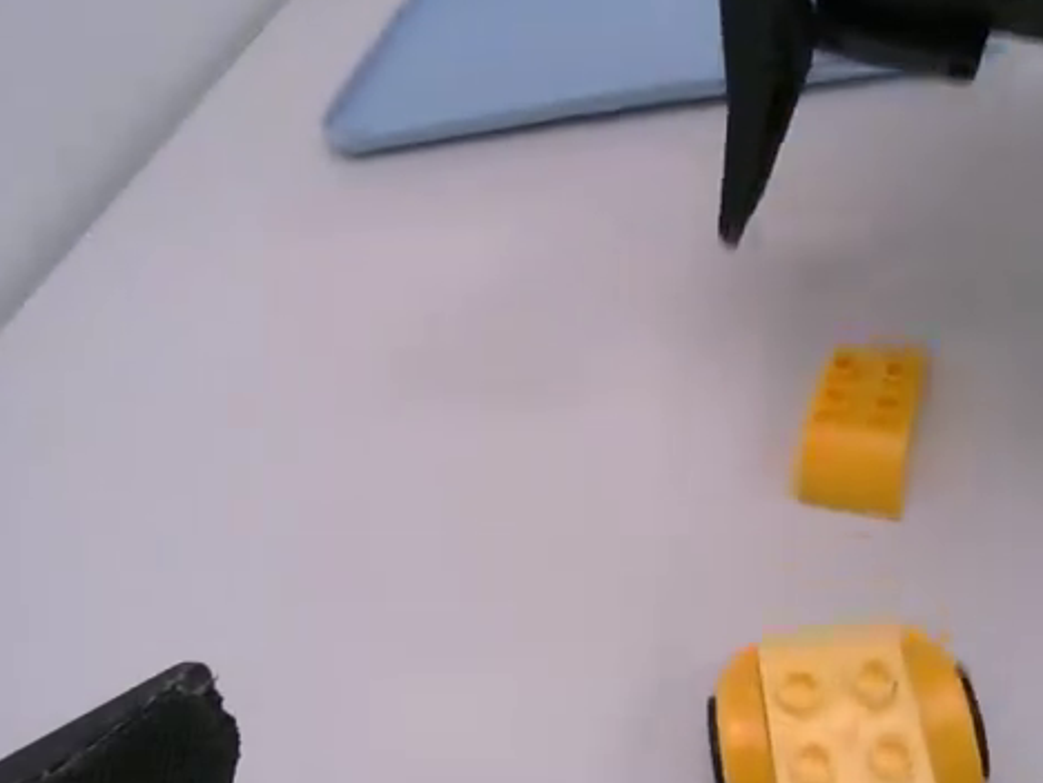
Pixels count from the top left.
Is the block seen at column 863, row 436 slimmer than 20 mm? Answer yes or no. No.
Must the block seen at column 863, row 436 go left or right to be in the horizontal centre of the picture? Left.
